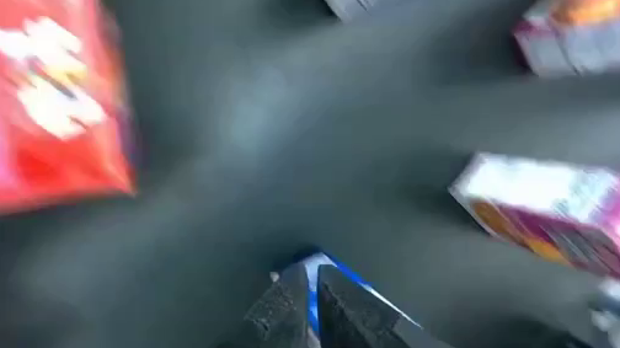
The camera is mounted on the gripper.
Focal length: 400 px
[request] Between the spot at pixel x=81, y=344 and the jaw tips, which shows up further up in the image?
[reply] In the image, the jaw tips appear further up.
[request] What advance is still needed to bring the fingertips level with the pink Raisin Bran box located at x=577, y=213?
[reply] Approximately 124 millimetres.
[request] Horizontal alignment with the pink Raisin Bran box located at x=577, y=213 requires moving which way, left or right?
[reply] It's right for the pink Raisin Bran box located at x=577, y=213.
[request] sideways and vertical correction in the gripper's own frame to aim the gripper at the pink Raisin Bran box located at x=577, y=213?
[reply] The alignment correction needed for the pink Raisin Bran box located at x=577, y=213 in the tool frame is 168 millimetres to the right and 26 millimetres down.
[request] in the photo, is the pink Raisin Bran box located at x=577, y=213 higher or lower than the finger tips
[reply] The pink Raisin Bran box located at x=577, y=213 is higher in the photo.
